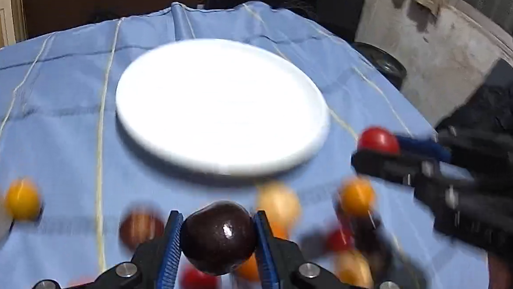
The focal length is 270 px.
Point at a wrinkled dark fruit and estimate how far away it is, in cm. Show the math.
Pixel: (216, 239)
Endpoints: (185, 255), (252, 222)
Apparent span = √((252 − 185)² + (255 − 222)²) = 75 px
True span ≈ 3.1 cm
Distance = focal length × true span / apparent span = 270 × 3.1 / 75 = 11.2 cm
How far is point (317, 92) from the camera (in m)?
0.332
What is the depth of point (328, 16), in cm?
130.6
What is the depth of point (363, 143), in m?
0.140
